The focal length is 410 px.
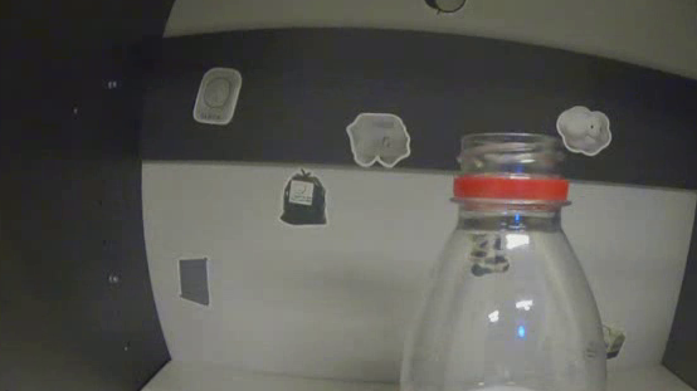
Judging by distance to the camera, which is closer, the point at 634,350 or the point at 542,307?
the point at 542,307

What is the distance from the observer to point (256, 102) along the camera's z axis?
30.3 centimetres

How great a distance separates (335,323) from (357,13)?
279 mm

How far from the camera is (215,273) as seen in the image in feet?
1.081

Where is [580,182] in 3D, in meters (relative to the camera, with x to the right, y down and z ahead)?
(0.178, -0.013, 0.273)

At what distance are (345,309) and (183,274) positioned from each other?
151 mm

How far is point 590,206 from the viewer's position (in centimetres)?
27.5

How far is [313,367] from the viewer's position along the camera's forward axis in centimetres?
33.3

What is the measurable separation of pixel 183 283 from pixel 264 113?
0.178m

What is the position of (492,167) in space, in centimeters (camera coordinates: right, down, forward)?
(3.4, -0.8, 9.2)

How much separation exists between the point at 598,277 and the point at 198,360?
0.385 m

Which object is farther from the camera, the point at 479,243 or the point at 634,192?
the point at 634,192

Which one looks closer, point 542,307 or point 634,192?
point 542,307

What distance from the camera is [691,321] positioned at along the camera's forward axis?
0.243 metres

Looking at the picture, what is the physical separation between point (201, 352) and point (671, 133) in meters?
0.484

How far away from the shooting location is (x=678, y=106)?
248mm

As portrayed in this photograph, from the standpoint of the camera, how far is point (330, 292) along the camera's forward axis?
318 mm

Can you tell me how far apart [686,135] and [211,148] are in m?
0.398

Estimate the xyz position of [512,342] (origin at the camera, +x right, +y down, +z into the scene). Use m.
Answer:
(0.038, 0.041, 0.086)

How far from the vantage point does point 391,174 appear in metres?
0.296

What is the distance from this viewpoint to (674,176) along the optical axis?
256 millimetres
